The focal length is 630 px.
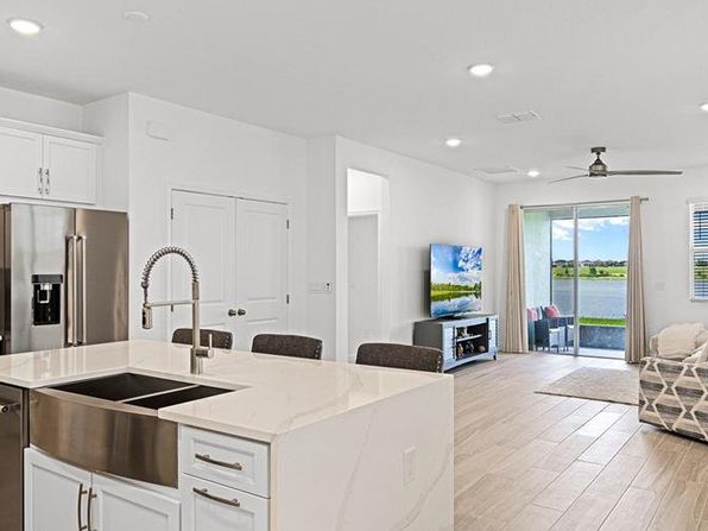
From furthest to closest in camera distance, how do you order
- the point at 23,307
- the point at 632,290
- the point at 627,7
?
the point at 632,290 > the point at 23,307 > the point at 627,7

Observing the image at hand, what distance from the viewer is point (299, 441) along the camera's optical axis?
1760mm

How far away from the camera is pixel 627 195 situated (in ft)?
30.1

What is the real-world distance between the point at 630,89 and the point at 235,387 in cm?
395

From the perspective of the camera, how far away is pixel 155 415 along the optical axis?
199 cm

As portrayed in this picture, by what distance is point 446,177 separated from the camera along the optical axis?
342 inches

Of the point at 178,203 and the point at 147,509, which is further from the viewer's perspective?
the point at 178,203

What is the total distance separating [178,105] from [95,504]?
12.4ft

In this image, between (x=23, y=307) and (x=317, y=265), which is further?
(x=317, y=265)

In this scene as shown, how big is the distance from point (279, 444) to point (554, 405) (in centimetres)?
494

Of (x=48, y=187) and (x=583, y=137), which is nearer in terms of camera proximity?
(x=48, y=187)

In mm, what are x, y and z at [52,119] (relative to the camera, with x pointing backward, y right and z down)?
(-5000, -2440, -1183)

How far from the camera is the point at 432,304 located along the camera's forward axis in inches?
319

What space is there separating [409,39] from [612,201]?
6.53 metres

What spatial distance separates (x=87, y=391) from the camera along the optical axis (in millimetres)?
2649

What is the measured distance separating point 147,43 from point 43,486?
2620 millimetres

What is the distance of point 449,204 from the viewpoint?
8793 millimetres

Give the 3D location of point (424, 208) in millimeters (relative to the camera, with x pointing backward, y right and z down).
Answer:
(-8164, 915, -741)

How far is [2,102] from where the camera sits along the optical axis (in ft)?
15.3

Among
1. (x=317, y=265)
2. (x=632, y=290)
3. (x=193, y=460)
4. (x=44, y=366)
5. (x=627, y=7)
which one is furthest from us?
(x=632, y=290)

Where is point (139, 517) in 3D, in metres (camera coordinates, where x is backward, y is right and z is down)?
(-2.02, -0.70, 0.82)

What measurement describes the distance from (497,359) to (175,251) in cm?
723

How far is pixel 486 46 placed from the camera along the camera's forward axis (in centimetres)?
386
